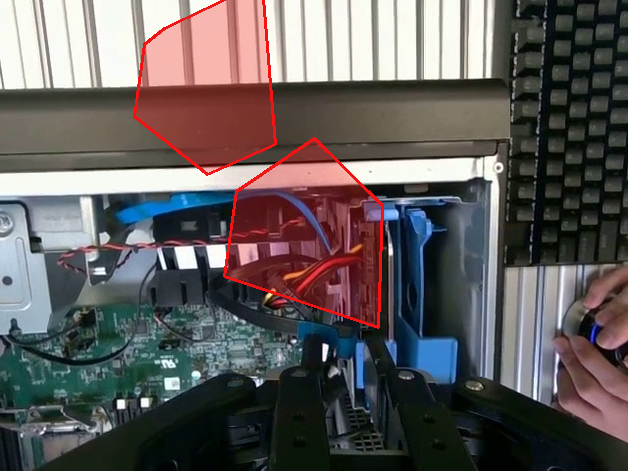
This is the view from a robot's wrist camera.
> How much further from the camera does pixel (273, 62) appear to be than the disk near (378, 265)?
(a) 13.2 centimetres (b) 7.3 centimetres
a
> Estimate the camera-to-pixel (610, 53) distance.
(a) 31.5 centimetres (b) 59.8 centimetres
a
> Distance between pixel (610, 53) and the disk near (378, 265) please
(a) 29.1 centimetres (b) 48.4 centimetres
a
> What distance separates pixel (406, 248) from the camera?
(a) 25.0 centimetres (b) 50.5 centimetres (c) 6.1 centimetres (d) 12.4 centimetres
a
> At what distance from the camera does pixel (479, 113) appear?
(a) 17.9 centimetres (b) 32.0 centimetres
a
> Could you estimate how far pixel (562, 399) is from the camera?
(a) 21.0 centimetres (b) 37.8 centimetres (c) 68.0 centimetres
b
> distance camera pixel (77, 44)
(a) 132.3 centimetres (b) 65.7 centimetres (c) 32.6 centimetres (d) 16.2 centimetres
c
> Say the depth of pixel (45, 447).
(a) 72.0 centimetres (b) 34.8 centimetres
b
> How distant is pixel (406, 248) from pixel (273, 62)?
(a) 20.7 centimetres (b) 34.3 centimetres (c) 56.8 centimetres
a
